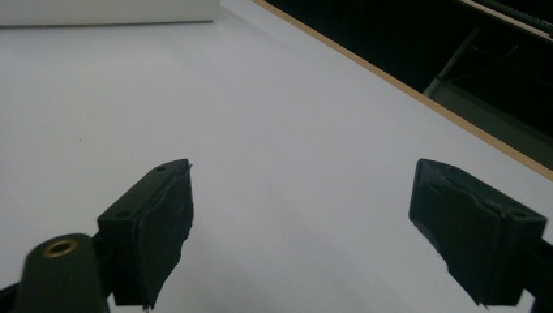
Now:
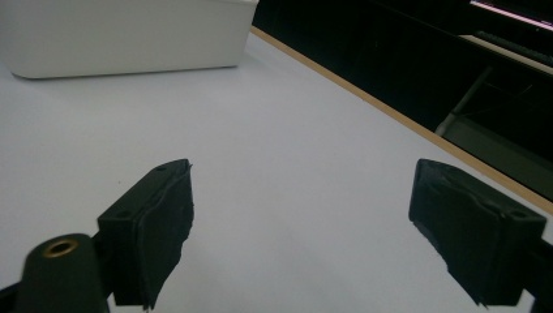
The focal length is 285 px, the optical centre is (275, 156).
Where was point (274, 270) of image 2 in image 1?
[256, 227]
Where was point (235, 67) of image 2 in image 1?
[211, 21]
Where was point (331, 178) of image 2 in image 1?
[316, 135]
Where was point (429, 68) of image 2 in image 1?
[416, 32]
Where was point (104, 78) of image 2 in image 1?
[62, 30]
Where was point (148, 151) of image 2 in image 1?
[115, 108]
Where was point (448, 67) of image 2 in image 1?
[434, 30]
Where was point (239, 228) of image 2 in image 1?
[218, 186]
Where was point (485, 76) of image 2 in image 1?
[471, 39]
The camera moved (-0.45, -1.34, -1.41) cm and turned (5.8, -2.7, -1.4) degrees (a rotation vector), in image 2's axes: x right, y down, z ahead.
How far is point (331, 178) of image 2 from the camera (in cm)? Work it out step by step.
In image 1: (316, 135)
Lens distortion: small
Corrected for the turn = (316, 135) rotated by (-5.8, 2.7, 1.4) degrees = (330, 165)
Disparity in y = 165 − 178 = -13 px
Pixels from centre = 165 − 156 = 9 px
Depth = (focal length × move down − pixels from centre × move ahead) / disparity = (285 × (-1.34) − 9 × (-1.41)) / (-13) = (-381.9 − (-12.69)) / (-13) = -369.21 / (-13) = 28.4 cm
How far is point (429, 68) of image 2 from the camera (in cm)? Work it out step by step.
In image 1: (416, 32)
Lens distortion: small
Corrected for the turn = (416, 32) rotated by (-5.8, 2.7, 1.4) degrees = (430, 66)
Disparity in y = 66 − 68 = -2 px, too small to triangulate
Depth by eye ≈ 176.6 cm
